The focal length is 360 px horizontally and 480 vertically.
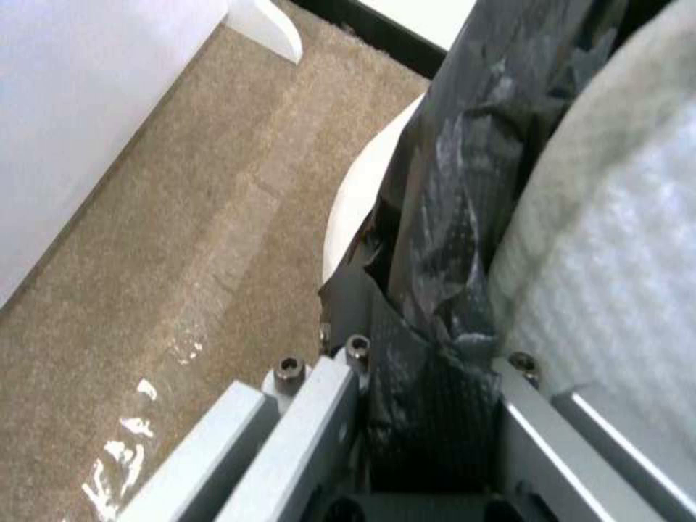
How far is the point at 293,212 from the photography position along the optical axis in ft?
1.58

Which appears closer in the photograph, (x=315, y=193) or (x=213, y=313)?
(x=213, y=313)

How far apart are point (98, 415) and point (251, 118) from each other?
0.34 m

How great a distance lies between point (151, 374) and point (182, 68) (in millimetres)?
331

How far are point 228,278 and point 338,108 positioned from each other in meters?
0.27

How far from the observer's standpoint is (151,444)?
36.1 cm

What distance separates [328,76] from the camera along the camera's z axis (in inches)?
23.06

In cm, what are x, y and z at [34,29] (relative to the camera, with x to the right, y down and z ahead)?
(-27.9, -15.6, 31.5)

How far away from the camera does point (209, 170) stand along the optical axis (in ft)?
1.59

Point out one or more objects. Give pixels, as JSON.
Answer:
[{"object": "crinkly black bag", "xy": [449, 188]}]

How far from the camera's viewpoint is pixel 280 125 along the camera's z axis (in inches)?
20.95

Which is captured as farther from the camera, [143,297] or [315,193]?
[315,193]

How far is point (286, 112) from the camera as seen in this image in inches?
21.35

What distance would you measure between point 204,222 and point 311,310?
164 millimetres

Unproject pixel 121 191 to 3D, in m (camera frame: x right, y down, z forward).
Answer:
(-0.288, -0.067, 0.451)

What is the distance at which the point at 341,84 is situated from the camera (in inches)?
23.00

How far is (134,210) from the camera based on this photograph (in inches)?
17.56

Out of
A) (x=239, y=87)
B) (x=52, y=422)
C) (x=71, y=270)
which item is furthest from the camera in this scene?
(x=239, y=87)
